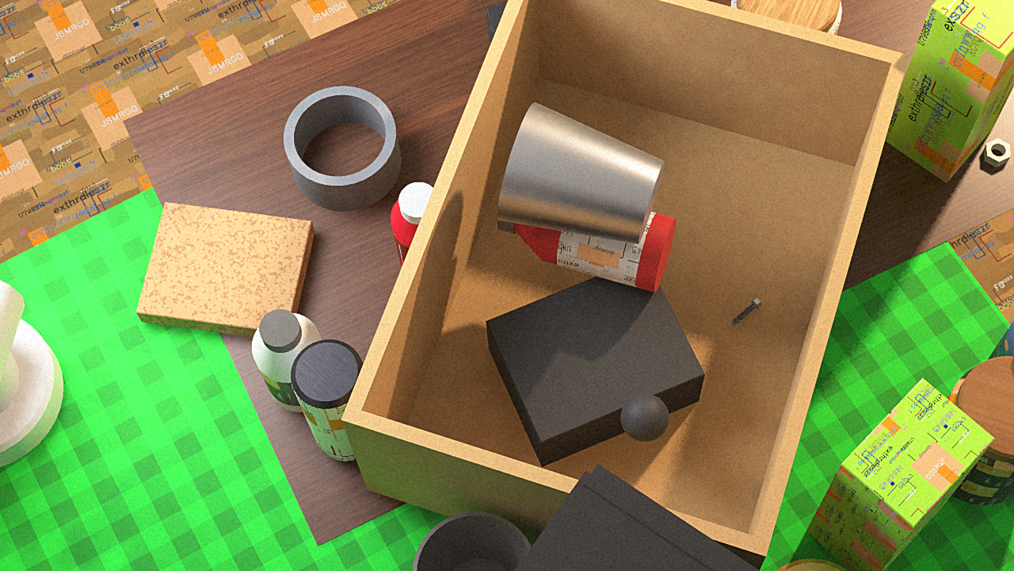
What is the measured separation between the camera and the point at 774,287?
1.34 m

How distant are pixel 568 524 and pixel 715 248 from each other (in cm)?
47.7

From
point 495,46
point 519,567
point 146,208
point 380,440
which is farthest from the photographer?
point 146,208

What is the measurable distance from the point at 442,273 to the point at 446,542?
0.672 feet

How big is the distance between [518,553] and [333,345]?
0.20m

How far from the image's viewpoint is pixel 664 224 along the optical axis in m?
1.24

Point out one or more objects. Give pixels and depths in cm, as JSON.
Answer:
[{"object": "cup", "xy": [577, 179], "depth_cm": 117.1}, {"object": "box", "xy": [954, 83], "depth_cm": 126.2}]

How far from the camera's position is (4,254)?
6.906 ft

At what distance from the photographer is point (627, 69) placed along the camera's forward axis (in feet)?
4.48

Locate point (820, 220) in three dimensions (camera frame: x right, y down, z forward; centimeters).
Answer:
(25.8, -5.4, 136.6)

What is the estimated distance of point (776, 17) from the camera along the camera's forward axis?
51.67 inches

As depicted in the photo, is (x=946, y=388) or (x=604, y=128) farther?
(x=604, y=128)

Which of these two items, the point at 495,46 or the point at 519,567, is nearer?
the point at 519,567

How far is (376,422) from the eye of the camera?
1132 mm

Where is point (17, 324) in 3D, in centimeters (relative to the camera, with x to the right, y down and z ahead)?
(-37.1, 3.0, 125.2)

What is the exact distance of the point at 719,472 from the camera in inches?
50.53

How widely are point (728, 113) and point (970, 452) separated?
15.31 inches

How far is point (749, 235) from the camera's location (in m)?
1.36
